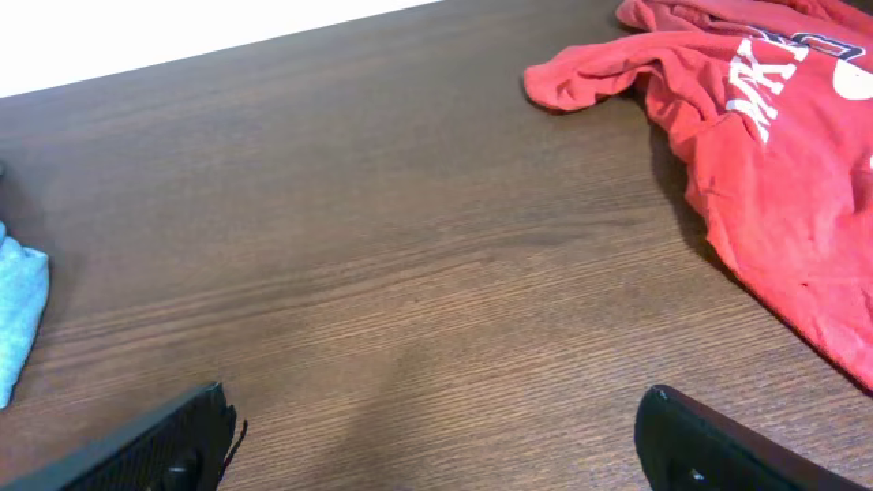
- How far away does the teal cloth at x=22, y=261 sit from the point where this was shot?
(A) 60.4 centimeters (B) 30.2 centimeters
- B
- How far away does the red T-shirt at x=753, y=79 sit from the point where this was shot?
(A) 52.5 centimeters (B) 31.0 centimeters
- B
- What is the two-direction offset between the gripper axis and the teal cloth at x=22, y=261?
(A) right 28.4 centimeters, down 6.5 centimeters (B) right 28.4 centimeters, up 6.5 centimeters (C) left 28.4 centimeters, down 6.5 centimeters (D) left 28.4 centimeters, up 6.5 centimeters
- C
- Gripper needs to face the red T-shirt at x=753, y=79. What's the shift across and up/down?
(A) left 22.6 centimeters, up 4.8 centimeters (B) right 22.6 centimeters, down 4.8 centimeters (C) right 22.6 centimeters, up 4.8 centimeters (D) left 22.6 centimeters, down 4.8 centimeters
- C
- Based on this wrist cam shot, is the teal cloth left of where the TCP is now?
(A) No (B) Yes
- B
